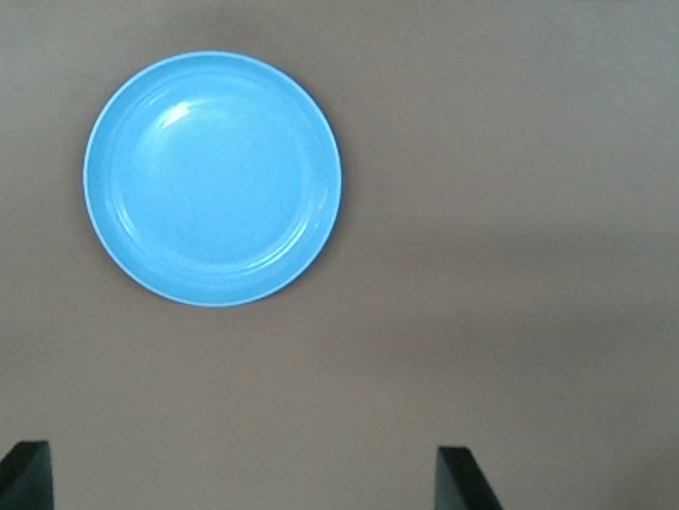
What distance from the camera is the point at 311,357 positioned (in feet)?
1.849

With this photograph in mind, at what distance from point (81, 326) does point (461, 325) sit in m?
0.322

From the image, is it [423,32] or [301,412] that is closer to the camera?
[423,32]

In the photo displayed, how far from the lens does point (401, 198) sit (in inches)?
21.27

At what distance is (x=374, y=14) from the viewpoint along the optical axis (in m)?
0.506

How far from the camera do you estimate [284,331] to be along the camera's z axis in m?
0.557

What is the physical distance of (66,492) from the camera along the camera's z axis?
1.876ft

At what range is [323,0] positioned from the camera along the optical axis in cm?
50.1

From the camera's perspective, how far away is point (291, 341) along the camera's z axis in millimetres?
559

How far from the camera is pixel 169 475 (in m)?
0.576

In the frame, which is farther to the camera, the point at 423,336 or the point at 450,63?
the point at 423,336

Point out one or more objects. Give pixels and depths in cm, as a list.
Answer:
- blue plate (213, 178): 51.9 cm

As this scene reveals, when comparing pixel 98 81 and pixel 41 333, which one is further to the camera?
pixel 41 333

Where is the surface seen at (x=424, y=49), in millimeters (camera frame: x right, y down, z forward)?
(67, -163, 515)

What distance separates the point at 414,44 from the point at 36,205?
331mm

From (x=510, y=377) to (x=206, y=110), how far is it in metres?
0.343

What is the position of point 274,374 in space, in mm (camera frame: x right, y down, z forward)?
(-56, 102, 564)

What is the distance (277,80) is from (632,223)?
0.318 metres
